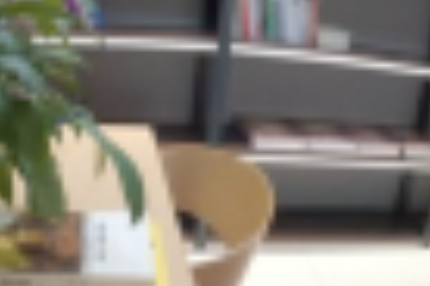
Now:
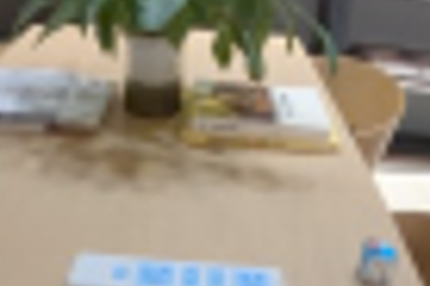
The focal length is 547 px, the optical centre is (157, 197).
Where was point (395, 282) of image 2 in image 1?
out of view
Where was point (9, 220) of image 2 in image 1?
out of view
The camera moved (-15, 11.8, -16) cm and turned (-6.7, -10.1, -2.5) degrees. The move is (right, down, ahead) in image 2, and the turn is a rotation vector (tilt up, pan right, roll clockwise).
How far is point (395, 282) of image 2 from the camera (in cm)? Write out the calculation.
Match in image 1: out of view, so can't triangulate
Estimated depth ~ 53.2 cm
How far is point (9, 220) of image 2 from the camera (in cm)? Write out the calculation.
Match in image 1: out of view, so can't triangulate
Estimated depth ~ 61.4 cm
